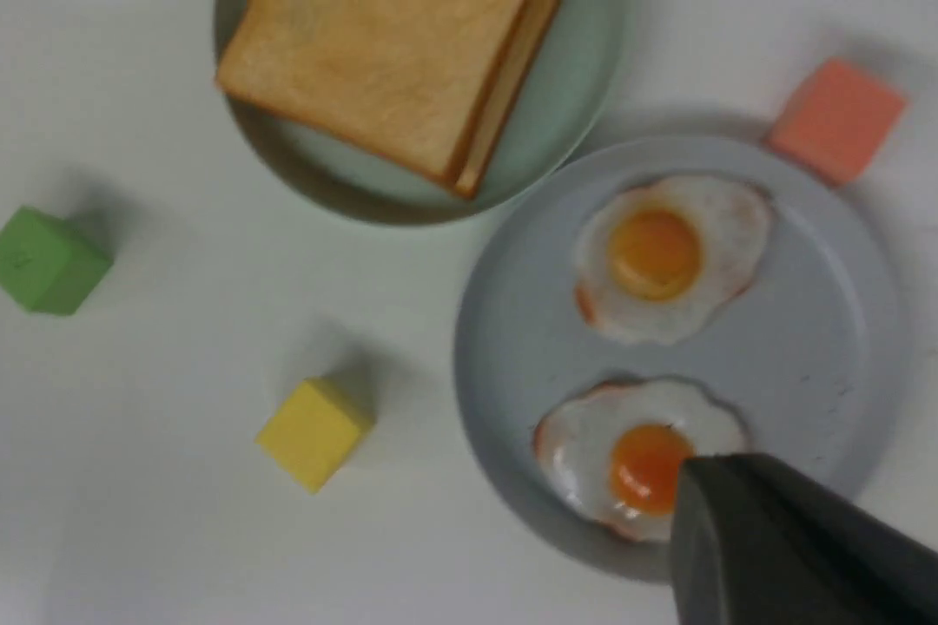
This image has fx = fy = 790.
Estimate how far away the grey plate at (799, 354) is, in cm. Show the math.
Actual span: about 19.1 cm
Opposite edges: (468, 436), (883, 254)
Span in pixels = sqrt((883 - 468)^2 + (436 - 254)^2) = 453 px
Distance = focal length * actual span / span in pixels = 790 * 19.1 / 453 = 33.3 cm
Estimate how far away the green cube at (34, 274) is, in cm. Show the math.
Actual span: about 4.1 cm
Opposite edges: (15, 300), (71, 228)
Span in pixels = sqrt((71 - 15)^2 + (300 - 228)^2) = 91 px
Distance = focal length * actual span / span in pixels = 790 * 4.1 / 91 = 35.6 cm
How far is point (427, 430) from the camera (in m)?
0.366
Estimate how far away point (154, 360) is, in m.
0.382
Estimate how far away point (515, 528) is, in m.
0.360
